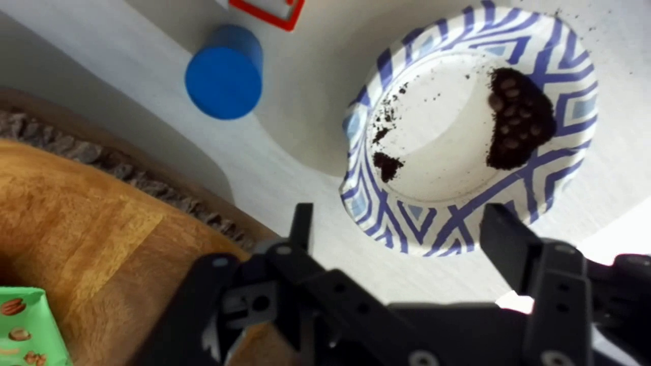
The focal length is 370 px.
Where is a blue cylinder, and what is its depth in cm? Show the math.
Position in the image: (225, 66)
Edge pixels: (186, 70), (262, 73)
Size in the image = sqrt((262 - 186)^2 + (73 - 70)^2) = 76 px
Actual size: about 2.9 cm
Distance = focal length * actual size / size in the image = 370 * 2.9 / 76 = 14.1 cm
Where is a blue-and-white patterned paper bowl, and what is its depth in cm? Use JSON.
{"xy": [417, 211], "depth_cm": 25.3}
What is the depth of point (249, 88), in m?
0.15
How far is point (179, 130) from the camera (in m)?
0.22
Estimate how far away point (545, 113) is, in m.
0.22
